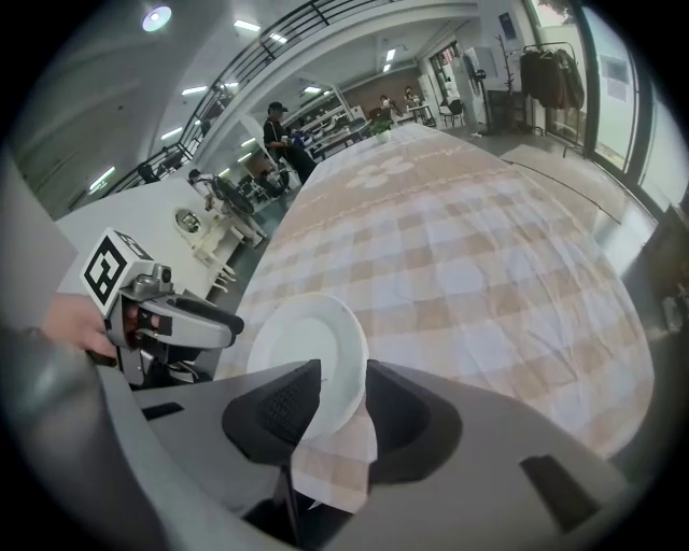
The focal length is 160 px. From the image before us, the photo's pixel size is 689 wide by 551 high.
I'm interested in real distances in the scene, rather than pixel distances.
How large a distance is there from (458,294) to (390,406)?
116 mm

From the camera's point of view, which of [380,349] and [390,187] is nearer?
[380,349]

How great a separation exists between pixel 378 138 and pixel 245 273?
238.8 cm

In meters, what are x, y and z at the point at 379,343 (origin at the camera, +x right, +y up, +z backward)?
(0.033, -0.060, -0.143)

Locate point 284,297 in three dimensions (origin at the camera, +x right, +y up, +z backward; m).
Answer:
(-0.095, -0.029, -0.245)

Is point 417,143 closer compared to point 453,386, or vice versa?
point 453,386

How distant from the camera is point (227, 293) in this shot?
216.2cm

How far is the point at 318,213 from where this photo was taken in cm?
37.3

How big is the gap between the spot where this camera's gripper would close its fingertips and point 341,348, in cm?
4.6

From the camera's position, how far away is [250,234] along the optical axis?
2.709 metres

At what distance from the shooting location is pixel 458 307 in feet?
0.418

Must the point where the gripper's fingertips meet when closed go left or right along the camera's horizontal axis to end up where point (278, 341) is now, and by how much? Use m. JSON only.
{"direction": "left", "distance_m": 0.077}

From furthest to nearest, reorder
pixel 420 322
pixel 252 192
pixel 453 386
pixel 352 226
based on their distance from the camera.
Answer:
pixel 252 192, pixel 352 226, pixel 420 322, pixel 453 386

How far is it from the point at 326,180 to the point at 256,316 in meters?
0.504

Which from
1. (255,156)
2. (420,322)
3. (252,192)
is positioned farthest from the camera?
(252,192)

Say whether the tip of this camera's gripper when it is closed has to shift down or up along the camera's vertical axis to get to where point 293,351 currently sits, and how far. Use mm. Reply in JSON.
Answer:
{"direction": "down", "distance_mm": 30}

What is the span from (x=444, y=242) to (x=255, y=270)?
1.250 ft

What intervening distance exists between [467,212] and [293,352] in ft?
0.937

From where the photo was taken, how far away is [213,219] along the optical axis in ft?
7.860

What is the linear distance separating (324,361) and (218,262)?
9.582ft

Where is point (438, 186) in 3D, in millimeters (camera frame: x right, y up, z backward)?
(163, 161, -234)

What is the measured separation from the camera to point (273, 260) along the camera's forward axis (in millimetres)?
339

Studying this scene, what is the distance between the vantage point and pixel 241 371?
0.655 ft

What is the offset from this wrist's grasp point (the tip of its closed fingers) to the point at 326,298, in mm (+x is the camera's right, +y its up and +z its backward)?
(-13, 31, -73)

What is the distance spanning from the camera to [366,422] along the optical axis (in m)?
0.107

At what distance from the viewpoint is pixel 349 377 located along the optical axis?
0.130 metres

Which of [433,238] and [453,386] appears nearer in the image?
[453,386]
